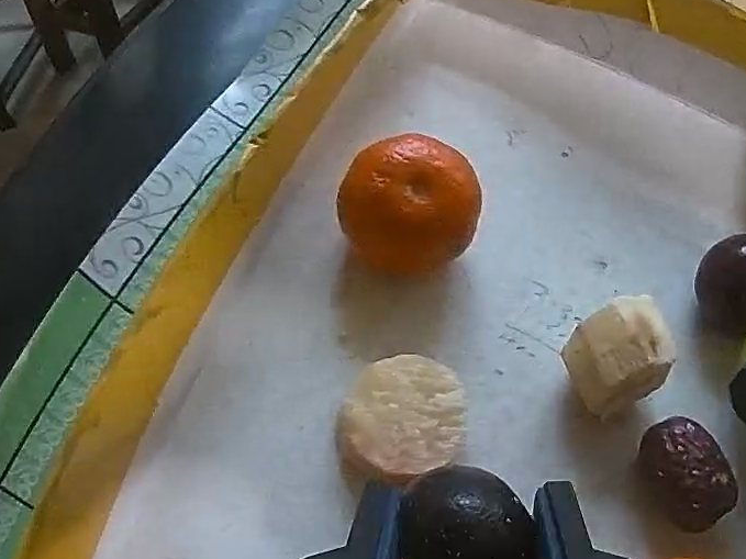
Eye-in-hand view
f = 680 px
The dark fruit at (x=463, y=520) — depth?
a. 11.3 cm
b. 20.5 cm
Answer: a
The tangerine at (x=408, y=192) — how wide is it in reality?
a. 6.0 cm
b. 16.4 cm
c. 9.9 cm
d. 3.6 cm
Answer: d
